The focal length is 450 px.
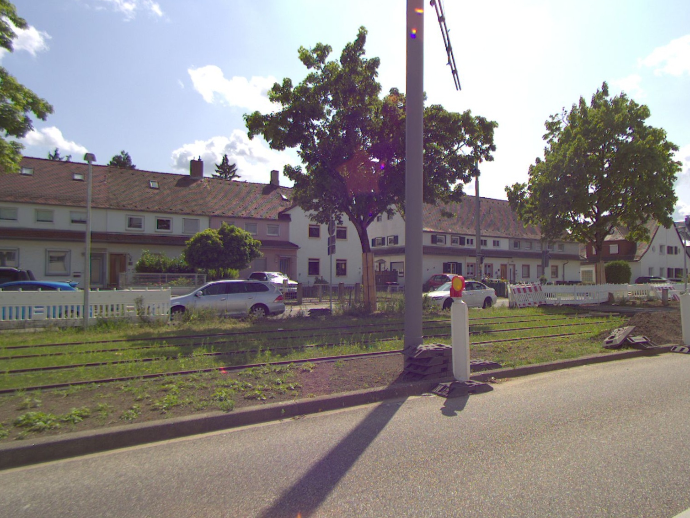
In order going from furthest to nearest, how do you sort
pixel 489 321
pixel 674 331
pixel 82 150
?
pixel 489 321 > pixel 82 150 > pixel 674 331

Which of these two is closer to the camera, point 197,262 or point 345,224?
point 197,262

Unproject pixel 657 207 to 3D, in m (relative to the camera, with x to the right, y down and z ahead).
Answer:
(17.96, -2.84, 25.41)

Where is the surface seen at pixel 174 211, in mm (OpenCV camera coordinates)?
(-11686, -3110, 31202)

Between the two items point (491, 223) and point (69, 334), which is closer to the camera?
point (69, 334)

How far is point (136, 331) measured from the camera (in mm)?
11677

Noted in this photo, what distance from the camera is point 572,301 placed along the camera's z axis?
22.7 meters

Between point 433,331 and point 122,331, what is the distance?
311 inches

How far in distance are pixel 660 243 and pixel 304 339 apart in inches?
2453

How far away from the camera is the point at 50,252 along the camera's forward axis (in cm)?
2796

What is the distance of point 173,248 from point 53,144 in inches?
1934

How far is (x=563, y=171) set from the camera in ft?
74.5

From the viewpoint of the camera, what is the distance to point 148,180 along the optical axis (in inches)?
1317

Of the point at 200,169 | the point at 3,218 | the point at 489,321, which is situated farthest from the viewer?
the point at 200,169

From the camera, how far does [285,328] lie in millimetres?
12225

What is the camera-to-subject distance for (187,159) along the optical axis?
3619 centimetres

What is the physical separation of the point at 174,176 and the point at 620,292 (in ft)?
104

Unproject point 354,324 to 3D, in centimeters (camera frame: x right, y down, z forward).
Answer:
(27, 187, 1336)

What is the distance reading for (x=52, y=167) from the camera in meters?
30.7

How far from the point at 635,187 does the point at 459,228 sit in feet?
69.9

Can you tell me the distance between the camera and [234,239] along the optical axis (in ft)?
77.3

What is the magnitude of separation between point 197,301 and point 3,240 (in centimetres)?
1929

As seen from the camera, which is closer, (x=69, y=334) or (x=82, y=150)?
(x=69, y=334)
